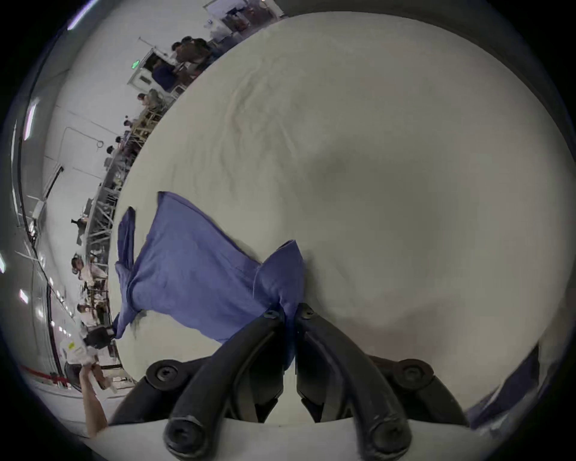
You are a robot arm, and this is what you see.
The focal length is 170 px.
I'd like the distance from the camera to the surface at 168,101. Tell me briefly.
Roughly 3.48 m from the viewpoint.
